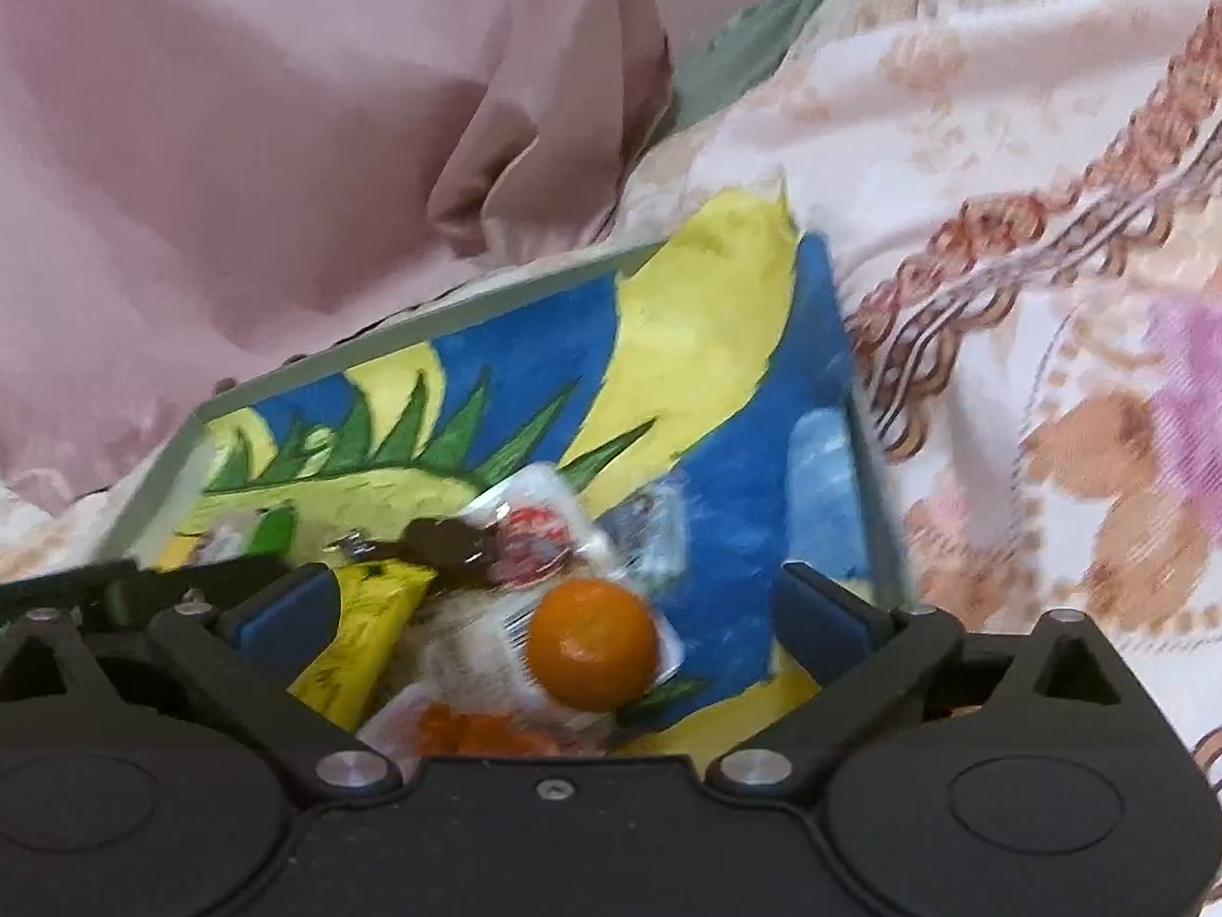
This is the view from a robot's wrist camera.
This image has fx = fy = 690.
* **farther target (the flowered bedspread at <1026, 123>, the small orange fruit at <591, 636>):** The flowered bedspread
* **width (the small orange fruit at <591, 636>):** 3.3 cm
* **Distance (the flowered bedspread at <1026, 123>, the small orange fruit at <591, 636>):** 24.8 cm
